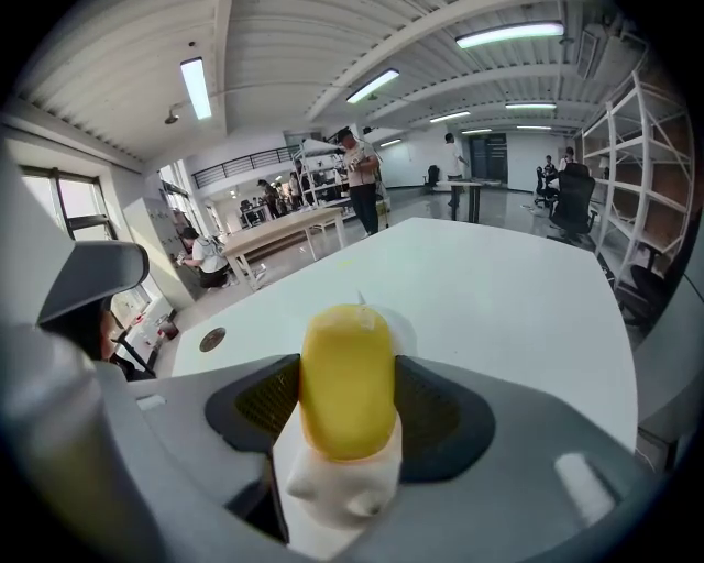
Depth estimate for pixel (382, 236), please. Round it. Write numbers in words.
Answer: Forty-eight centimetres.
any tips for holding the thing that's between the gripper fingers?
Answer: grip its sides gently and evenly
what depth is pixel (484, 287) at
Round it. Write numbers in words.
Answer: Twenty-two centimetres.
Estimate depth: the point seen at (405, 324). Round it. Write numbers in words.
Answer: Twenty-one centimetres.
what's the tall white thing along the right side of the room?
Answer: a shelving rack
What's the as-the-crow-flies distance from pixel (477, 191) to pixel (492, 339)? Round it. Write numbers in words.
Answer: Two hundred fifty-seven centimetres.
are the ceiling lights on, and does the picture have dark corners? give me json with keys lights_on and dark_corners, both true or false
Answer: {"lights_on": true, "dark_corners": true}
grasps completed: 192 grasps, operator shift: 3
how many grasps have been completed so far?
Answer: 192 grasps have been completed so far.
